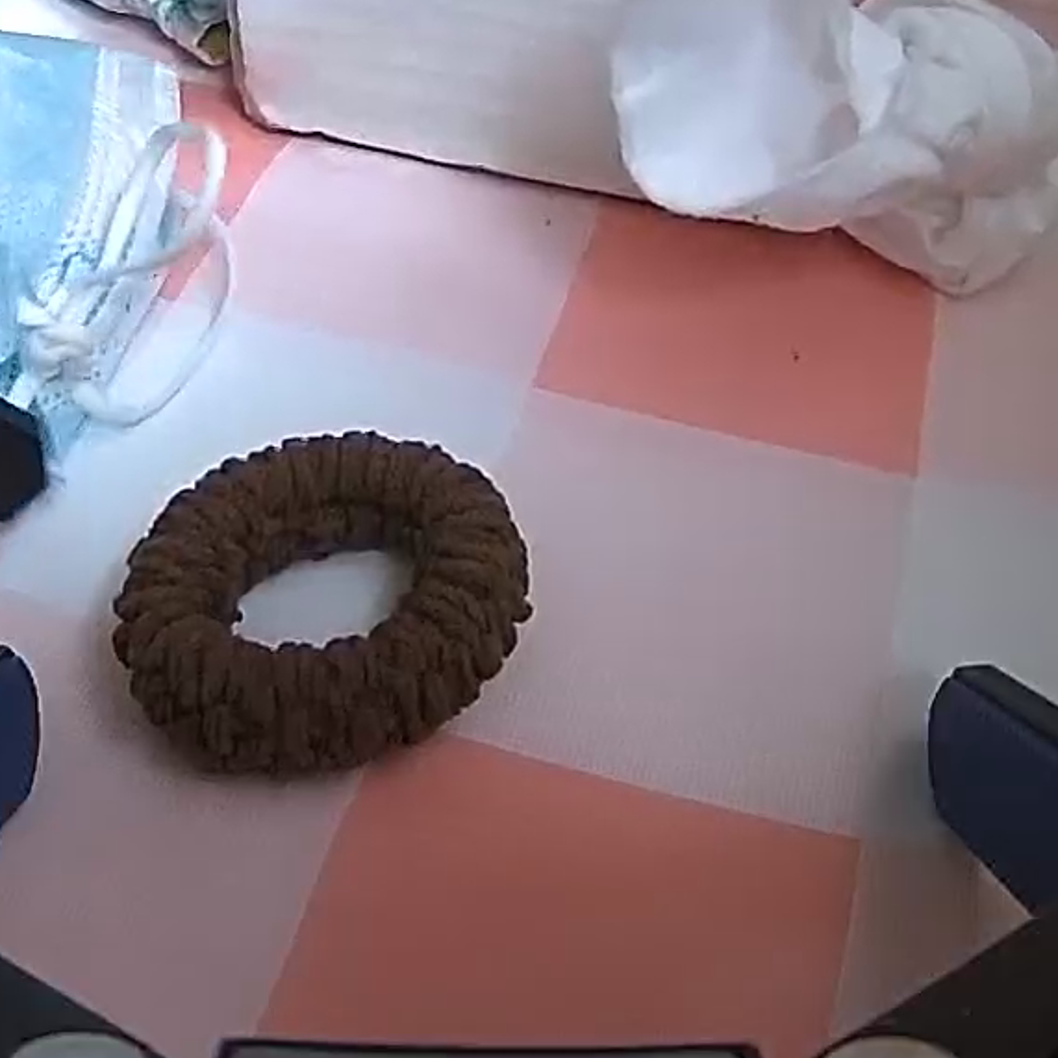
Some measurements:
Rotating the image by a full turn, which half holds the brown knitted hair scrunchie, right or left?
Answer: left
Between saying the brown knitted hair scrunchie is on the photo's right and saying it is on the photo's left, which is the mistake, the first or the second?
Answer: the first
